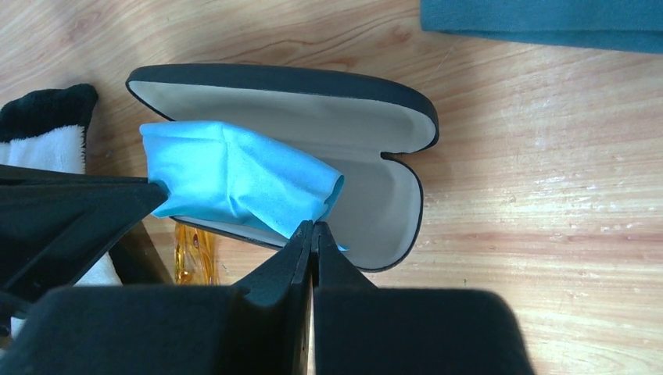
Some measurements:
(1) From this vantage point, how far off is the spot at (412, 92)? Roughly is fine. Answer in a sentence.
Solution: The spot at (412, 92) sits about 13 cm away.
(2) From this vantage point, how far off is the spot at (134, 216)? Roughly is fine. Answer in a sentence.
Solution: The spot at (134, 216) sits about 19 cm away.
(3) From this vantage point, how far off is the spot at (605, 343)? Roughly is fine. Answer in a sentence.
Solution: The spot at (605, 343) sits about 18 cm away.
(4) From this vantage point, how far off is the spot at (61, 228)? Roughly is fine. Answer in a sentence.
Solution: The spot at (61, 228) sits about 16 cm away.
(5) From this vantage point, how far off is the spot at (493, 44)? Roughly is fine. Answer in a sentence.
Solution: The spot at (493, 44) sits about 14 cm away.
(6) From this vantage point, how far off is the spot at (293, 361)? Roughly is fine. Answer in a sentence.
Solution: The spot at (293, 361) sits about 6 cm away.
